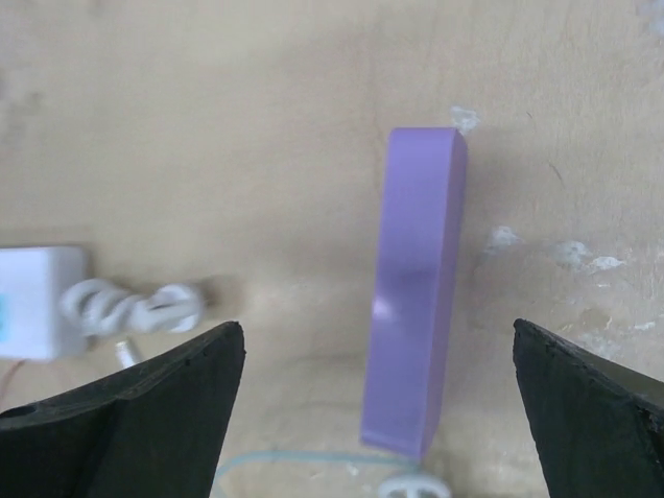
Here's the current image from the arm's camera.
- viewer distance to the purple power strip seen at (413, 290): 20.5 centimetres
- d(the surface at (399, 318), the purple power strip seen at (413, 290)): 1.5 centimetres
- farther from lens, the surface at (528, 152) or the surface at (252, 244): the surface at (252, 244)
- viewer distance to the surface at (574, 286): 22.2 centimetres
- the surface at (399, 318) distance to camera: 20.8 centimetres
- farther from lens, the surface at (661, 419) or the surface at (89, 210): the surface at (89, 210)
